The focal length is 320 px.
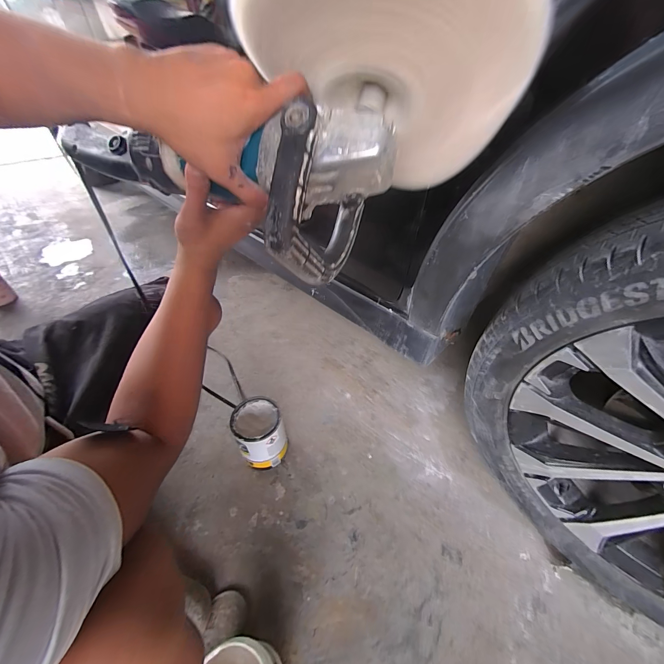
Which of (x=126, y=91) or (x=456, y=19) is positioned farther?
(x=126, y=91)

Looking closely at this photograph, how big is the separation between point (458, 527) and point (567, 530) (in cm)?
16.9

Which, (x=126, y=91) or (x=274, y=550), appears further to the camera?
(x=274, y=550)

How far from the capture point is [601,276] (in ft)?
1.04

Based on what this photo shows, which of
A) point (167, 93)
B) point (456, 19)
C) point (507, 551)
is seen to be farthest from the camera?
point (507, 551)

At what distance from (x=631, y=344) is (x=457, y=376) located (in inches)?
20.11

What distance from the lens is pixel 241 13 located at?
0.25m

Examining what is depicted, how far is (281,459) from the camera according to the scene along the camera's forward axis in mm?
679

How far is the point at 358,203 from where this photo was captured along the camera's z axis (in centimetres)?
39.4

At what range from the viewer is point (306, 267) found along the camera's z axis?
0.30 metres

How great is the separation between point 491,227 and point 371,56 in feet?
0.65

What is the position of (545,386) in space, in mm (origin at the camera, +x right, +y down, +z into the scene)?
(287, 73, 426)

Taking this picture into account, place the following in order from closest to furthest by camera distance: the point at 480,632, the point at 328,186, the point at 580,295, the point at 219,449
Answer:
the point at 328,186
the point at 580,295
the point at 480,632
the point at 219,449

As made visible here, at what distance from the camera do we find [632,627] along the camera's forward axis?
1.579 ft

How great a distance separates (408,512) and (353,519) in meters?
0.10

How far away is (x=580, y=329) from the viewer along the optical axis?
0.36 m

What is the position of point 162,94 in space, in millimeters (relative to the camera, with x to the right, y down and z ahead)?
(-129, -181, 241)

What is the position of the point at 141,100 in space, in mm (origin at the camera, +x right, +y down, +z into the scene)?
(-147, -178, 243)

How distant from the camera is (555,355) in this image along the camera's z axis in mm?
392

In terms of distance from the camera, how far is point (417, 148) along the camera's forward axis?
0.33 m

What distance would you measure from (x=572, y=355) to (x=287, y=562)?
55.1cm

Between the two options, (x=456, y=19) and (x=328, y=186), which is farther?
(x=328, y=186)

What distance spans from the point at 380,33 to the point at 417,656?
734 mm
